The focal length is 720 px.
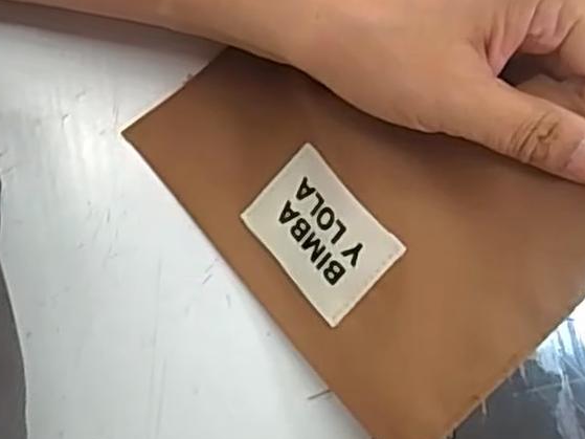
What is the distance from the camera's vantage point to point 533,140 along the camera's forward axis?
223 millimetres

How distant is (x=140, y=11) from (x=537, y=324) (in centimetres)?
17.8

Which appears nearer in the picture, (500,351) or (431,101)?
(431,101)

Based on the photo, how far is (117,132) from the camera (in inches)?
11.56

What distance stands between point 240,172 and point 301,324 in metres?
0.07

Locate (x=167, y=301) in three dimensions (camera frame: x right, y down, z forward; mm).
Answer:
(-48, 32, 286)

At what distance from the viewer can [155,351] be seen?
282 mm

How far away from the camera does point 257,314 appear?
0.939 feet

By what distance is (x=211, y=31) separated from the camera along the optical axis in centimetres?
25.8

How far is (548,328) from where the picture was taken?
24.3 cm

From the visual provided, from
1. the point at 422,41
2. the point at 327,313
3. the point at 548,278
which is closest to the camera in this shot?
the point at 422,41

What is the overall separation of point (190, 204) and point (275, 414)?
0.290ft

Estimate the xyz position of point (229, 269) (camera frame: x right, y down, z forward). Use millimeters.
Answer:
(-25, 20, 289)

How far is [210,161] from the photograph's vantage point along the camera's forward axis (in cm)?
29.4

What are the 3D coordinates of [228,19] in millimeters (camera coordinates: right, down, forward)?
(-21, -67, 240)

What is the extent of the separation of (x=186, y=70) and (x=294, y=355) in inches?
4.84

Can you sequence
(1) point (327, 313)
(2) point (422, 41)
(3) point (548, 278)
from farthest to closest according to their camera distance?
(1) point (327, 313), (3) point (548, 278), (2) point (422, 41)

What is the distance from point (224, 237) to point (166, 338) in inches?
1.77

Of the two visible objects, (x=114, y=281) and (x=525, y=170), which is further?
(x=114, y=281)

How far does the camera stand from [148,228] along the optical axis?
0.29 metres

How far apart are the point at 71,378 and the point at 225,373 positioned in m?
0.06

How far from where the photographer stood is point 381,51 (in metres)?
0.22

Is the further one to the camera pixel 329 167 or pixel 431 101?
pixel 329 167
